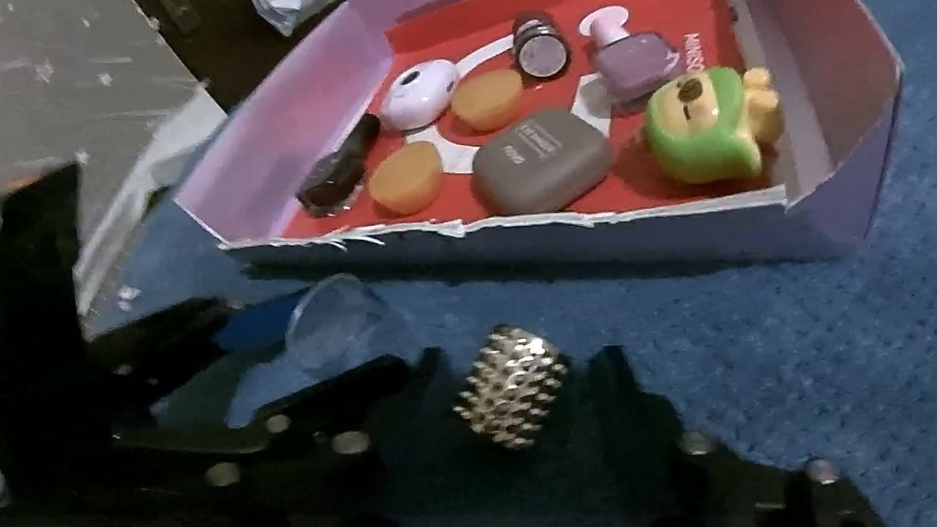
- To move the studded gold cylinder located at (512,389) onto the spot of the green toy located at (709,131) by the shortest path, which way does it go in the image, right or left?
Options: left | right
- right
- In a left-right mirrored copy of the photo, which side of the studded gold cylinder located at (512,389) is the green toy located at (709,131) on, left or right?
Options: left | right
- left
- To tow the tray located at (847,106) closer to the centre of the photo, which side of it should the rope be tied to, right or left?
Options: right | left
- left
